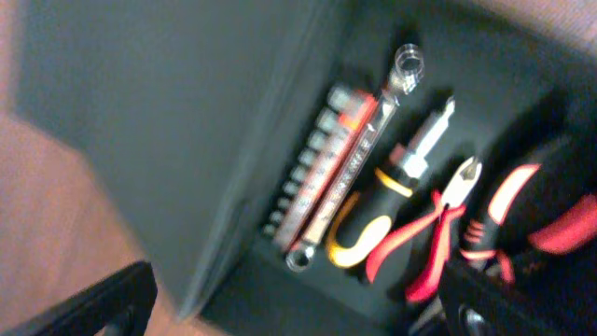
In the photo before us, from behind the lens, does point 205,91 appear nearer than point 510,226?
No

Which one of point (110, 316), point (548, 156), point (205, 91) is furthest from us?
point (205, 91)

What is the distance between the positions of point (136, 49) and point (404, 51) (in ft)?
0.620

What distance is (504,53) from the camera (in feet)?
0.545

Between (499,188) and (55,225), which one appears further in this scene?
(55,225)

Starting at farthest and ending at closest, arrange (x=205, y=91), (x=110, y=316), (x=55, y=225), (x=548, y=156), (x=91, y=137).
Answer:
1. (x=55, y=225)
2. (x=91, y=137)
3. (x=205, y=91)
4. (x=548, y=156)
5. (x=110, y=316)

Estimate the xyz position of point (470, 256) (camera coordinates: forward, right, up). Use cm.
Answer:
(19.1, 10.9, -5.6)

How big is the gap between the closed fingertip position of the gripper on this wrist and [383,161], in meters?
0.117

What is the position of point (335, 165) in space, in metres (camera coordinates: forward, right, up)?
(0.196, 0.023, 0.002)

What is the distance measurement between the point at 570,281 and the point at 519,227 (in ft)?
0.120

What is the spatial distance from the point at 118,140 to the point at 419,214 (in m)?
0.242

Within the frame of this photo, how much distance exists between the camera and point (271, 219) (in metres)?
0.227

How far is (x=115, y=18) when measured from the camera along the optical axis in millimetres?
220

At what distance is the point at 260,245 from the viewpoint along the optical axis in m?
0.238

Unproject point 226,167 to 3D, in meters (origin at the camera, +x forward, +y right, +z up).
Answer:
(0.231, -0.056, 0.001)

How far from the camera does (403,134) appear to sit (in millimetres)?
190

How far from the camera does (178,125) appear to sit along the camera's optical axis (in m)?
0.232

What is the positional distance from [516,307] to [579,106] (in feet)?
0.522

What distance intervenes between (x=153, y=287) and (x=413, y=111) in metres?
0.164

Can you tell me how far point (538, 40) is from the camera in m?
0.161

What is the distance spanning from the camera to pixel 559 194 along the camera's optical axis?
177 millimetres

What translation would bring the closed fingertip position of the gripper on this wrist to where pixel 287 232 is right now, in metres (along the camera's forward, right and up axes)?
(0.125, -0.007, -0.013)

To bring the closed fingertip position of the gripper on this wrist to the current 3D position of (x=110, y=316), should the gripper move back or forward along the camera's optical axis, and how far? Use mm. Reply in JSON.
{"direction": "back", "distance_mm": 22}

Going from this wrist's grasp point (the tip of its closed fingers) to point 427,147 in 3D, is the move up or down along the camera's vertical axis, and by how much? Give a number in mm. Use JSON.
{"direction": "up", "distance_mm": 46}

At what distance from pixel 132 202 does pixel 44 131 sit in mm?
103

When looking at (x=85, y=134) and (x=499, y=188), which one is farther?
(x=85, y=134)

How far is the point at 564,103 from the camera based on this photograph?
16.5 centimetres
